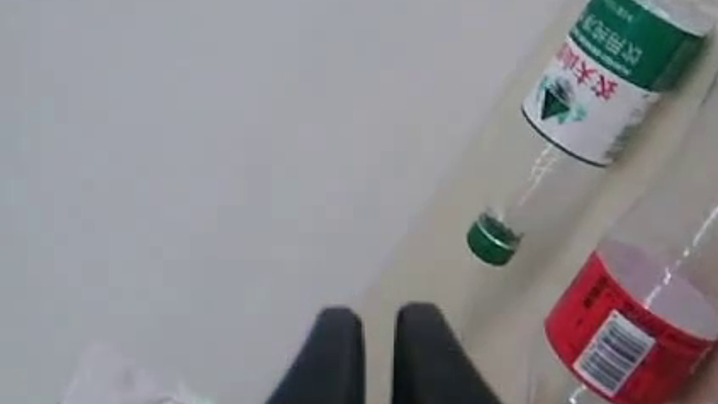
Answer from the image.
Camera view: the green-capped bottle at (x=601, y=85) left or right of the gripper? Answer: Right.
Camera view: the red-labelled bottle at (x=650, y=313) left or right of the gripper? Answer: Right.
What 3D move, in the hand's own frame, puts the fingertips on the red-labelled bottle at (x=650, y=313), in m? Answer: Right: 0.117 metres / down: 0.118 metres / forward: 0.202 metres.
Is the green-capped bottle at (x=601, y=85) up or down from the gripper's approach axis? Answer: Down.
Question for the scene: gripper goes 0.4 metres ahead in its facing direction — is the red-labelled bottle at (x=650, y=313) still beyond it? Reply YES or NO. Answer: NO.
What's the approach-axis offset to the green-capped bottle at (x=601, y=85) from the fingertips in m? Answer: About 0.351 metres.
